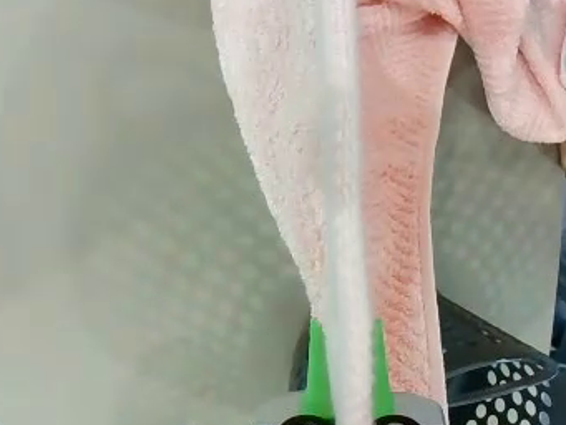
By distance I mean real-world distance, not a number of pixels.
**From point column 120, row 324, how far is point column 498, row 289?**
Measured point to point, point column 120, row 324 and point column 498, row 289 are 37.5 cm apart.

**Find the depth of point column 498, row 289.**
The distance between the lens and point column 498, row 289 is 58.5 cm.

**How far does point column 229, row 377 sit from point column 493, row 205?**
Between point column 493, row 205 and point column 229, row 377, the distance is 30.5 cm.

**What distance separates point column 185, row 332 from the camera?**
The scene depth at point column 185, row 332 is 53.9 cm.

**How far into the scene is point column 175, row 321, counting from the camera?**
Seen from the camera, point column 175, row 321 lies at a depth of 53.5 cm.

**Determine whether point column 229, row 377 is located at a distance greater than 20 cm from the camera.**
yes

**please estimate depth for point column 120, row 324**
The range from the camera to point column 120, row 324 is 52.7 cm.

